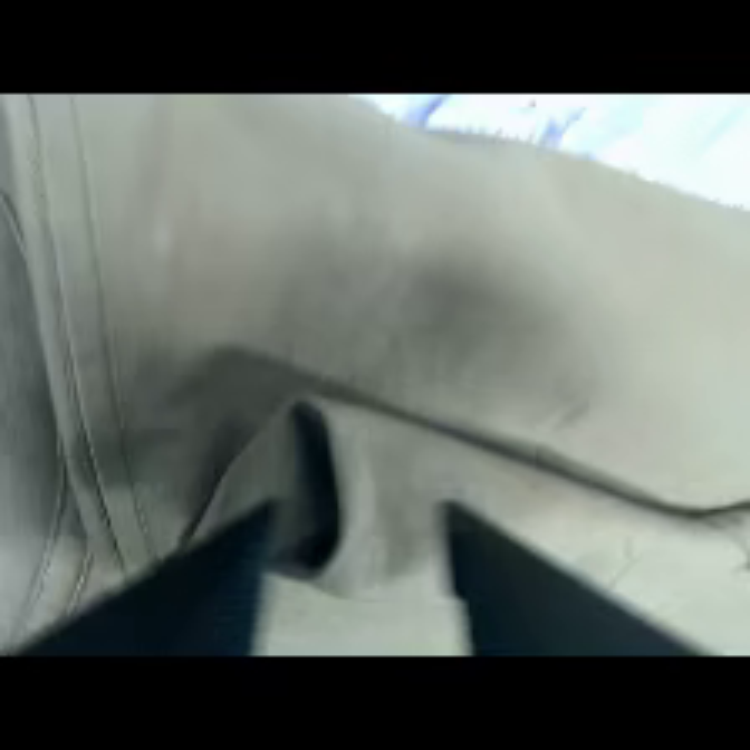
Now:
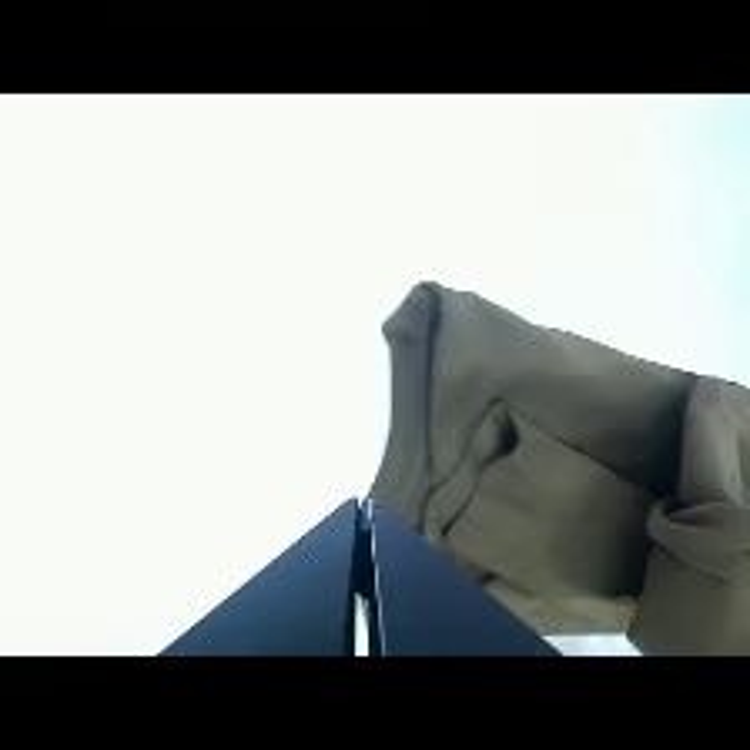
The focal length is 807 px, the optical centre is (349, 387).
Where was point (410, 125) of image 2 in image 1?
out of view
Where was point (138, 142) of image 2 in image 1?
out of view
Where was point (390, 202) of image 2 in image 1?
out of view
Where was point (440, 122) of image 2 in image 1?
out of view
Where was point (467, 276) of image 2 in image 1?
out of view
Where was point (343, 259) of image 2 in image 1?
out of view
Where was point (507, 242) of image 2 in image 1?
out of view
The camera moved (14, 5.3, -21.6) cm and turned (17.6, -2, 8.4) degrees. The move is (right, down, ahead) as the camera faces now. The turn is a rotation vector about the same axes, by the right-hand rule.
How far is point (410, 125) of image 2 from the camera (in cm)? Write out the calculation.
In image 1: out of view, so can't triangulate
Estimated depth ~ 46.2 cm
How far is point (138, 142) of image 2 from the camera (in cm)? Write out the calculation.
In image 1: out of view, so can't triangulate
Estimated depth ~ 39.8 cm
